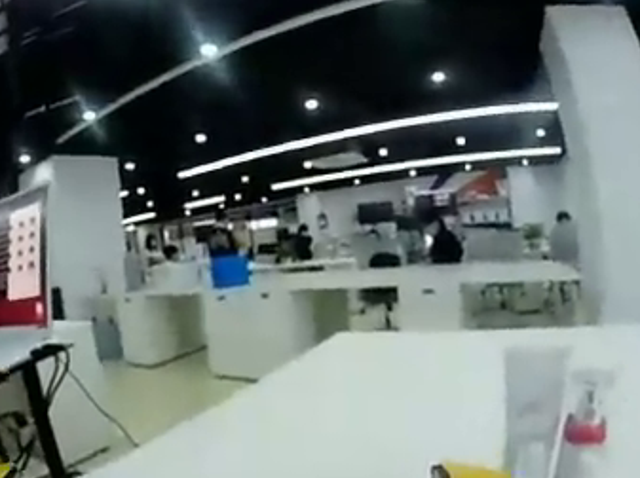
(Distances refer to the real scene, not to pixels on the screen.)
**Question:** distance from the spot at [490, 35] to the spot at [97, 152]? Reply in plain English.
**Answer:** Approximately 16 feet.

**Question:** distance from the spot at [494, 91] to the spot at [420, 175]? Reply in plain English.
**Answer:** Approximately 6 feet.

**Question:** distance from the spot at [156, 287] to the spot at [382, 465]? Reply in plain English.
**Answer:** Approximately 12 feet.

**Question:** Depth reading at the spot at [97, 152]? Reply in plain English.
**Answer:** It's roughly 15 feet from the lens.

